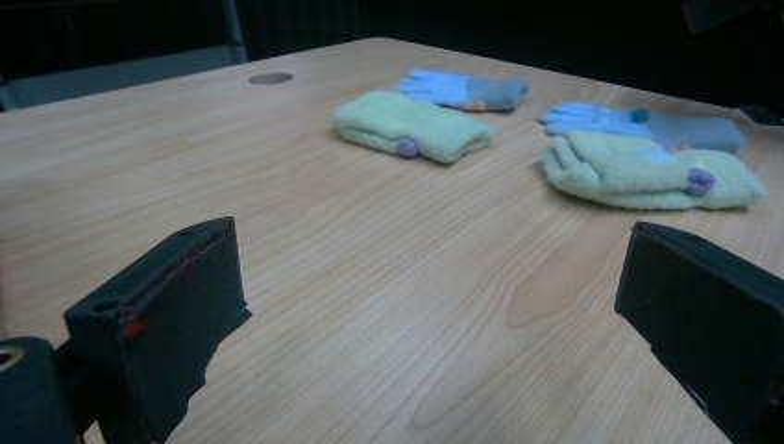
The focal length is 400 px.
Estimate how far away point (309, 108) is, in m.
0.379
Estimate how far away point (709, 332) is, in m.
0.068
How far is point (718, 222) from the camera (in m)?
0.223
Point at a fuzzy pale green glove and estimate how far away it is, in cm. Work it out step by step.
Position in the image: (398, 124)
Endpoints: (339, 107), (480, 148)
Span in the image = sqrt((480 - 339)^2 + (148 - 107)^2) = 147 px
True span ≈ 11.1 cm
Depth = focal length * true span / span in the image = 400 * 11.1 / 147 = 30.2 cm
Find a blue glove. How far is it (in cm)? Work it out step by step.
Position in the image: (453, 89)
Endpoints: (398, 85), (523, 98)
Span in the image = sqrt((523 - 398)^2 + (98 - 85)^2) = 126 px
True span ≈ 12.5 cm
Depth = focal length * true span / span in the image = 400 * 12.5 / 126 = 39.7 cm
